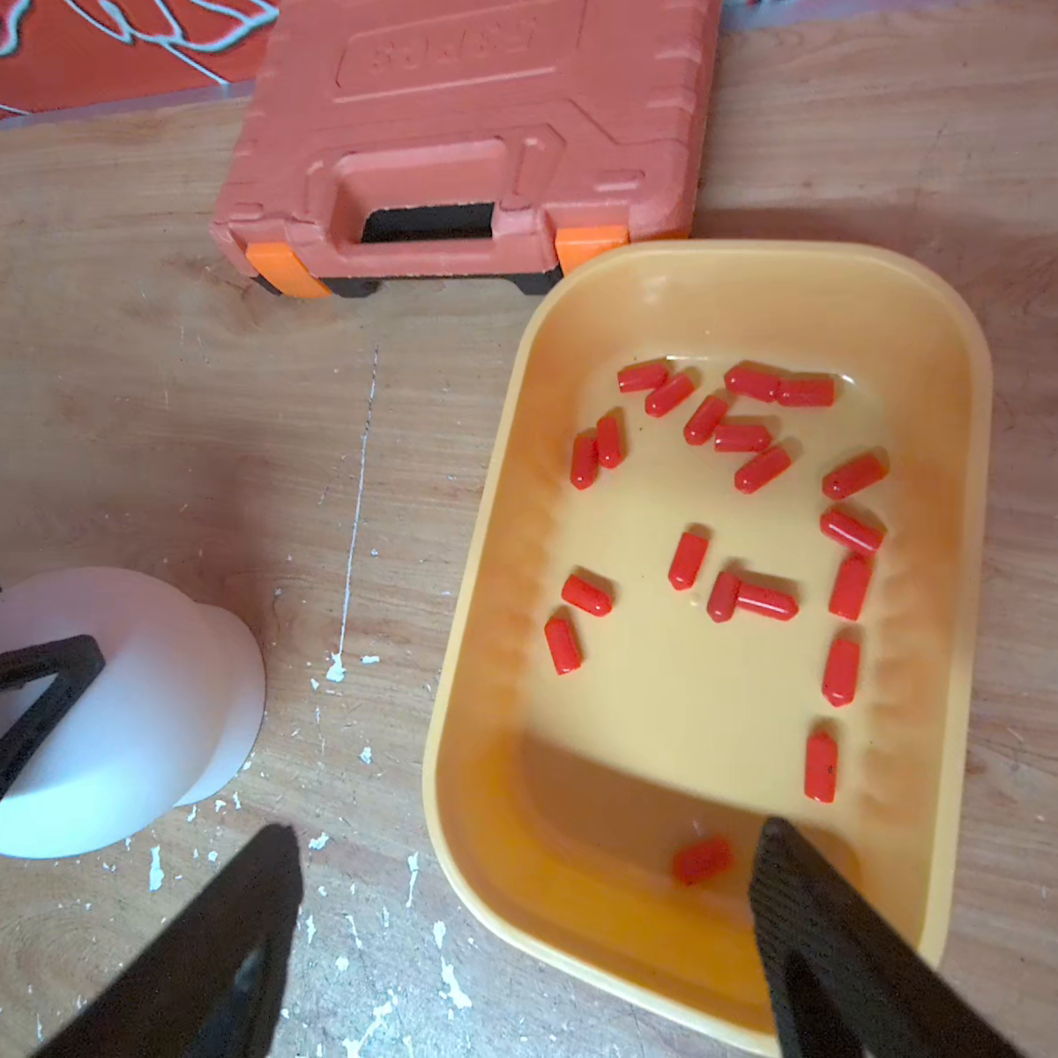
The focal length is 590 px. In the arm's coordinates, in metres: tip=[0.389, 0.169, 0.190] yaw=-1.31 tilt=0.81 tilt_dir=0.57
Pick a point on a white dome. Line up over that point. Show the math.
White dome: pixel (156, 697)
Where the gripper would land: (655, 765)
Gap right in the image ≈ -0.198 m
Gap up in the image ≈ 0.025 m
Image right, in the arm's axes = (cos(yaw), sin(yaw)) = (cos(-1.31), sin(-1.31)) = (0.258, -0.966)
Image up, in the arm's axes = (-sin(yaw), cos(yaw)) = (0.966, 0.258)
Move = gap right · image right + gap up · image up = -0.198 · (0.258, -0.966) + 0.025 · (0.966, 0.258) = (-0.027, 0.198) m
Goal = tip + move = (0.389, 0.169) + (-0.027, 0.198) = (0.362, 0.367) m
Distance to move = √((-0.027)² + 0.198²) = 0.200 m
Already lined up (within 0.02 m)? 0.200 ≥ 0.02, so no
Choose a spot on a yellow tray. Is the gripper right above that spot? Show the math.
Yellow tray: pixel (970, 458)
Where the gripper would land: (655, 765)
Gap right in the image ≈ 0.113 m
Gap up in the image ≈ 0.094 m
Image right, in the arm's axes = (cos(yaw), sin(yaw)) = (cos(-1.31), sin(-1.31)) = (0.258, -0.966)
Image up, in the arm's axes = (-sin(yaw), cos(yaw)) = (0.966, 0.258)
Move = gap right · image right + gap up · image up = 0.113 · (0.258, -0.966) + 0.094 · (0.966, 0.258) = (0.120, -0.085) m
Goal = tip + move = (0.389, 0.169) + (0.120, -0.085) = (0.509, 0.084) m
Distance to move = √(0.120² + (-0.085)²) = 0.147 m
Lined up (within 0.02 m)? 0.147 ≥ 0.02, so no
